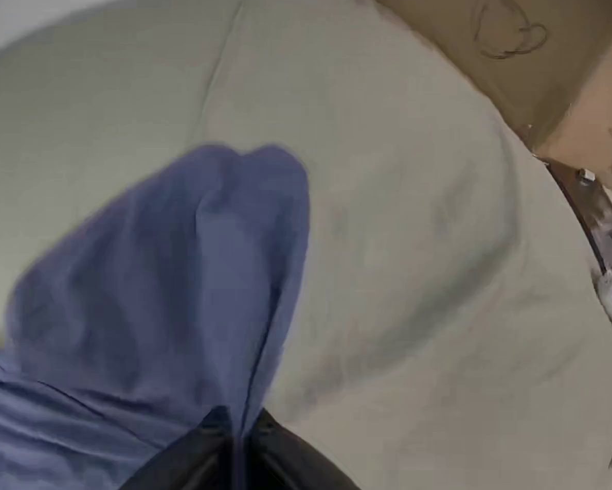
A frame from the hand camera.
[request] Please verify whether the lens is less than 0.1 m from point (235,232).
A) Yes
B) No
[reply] B
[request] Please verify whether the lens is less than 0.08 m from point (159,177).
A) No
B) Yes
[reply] A
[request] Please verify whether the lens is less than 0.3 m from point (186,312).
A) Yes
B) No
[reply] A
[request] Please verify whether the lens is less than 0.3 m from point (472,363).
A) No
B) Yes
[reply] B
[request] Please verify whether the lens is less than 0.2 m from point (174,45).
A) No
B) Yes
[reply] A
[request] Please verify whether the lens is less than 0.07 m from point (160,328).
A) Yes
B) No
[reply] B
